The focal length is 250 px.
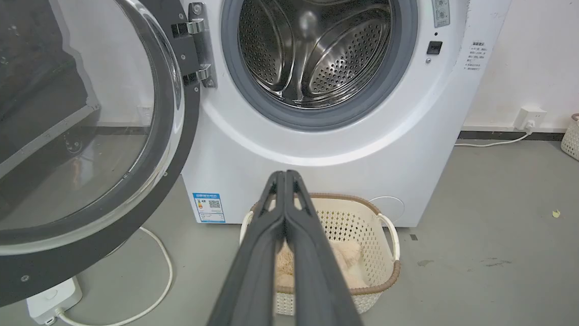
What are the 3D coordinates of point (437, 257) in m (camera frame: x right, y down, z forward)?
(0.386, 0.247, 0.634)

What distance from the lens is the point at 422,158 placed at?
54.2 cm

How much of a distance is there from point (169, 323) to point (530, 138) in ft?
5.146

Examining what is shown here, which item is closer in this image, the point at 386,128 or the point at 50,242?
the point at 50,242

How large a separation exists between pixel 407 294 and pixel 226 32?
2.182 ft

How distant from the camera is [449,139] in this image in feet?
1.674

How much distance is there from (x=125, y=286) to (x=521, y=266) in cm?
98.7

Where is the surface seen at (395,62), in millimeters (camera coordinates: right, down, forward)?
(193, -184, 450)

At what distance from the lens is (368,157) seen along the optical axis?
544 millimetres

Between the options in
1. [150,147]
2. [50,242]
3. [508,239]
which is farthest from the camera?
[508,239]

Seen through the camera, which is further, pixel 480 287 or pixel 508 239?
pixel 508 239

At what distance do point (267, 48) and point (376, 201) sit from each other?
550 millimetres

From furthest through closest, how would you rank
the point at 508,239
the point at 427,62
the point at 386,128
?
1. the point at 508,239
2. the point at 386,128
3. the point at 427,62

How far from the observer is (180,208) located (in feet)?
2.573

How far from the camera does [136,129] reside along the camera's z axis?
366mm

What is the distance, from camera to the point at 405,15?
0.402 metres

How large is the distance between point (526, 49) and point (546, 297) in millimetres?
886

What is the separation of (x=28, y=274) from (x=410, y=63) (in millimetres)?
645

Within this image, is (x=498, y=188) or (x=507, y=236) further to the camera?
(x=498, y=188)

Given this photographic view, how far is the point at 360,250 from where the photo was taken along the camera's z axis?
594 millimetres

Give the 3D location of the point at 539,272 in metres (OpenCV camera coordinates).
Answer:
(0.633, 0.279, 0.588)

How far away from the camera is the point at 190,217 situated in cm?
75.4

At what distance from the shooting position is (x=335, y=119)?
51.9 centimetres
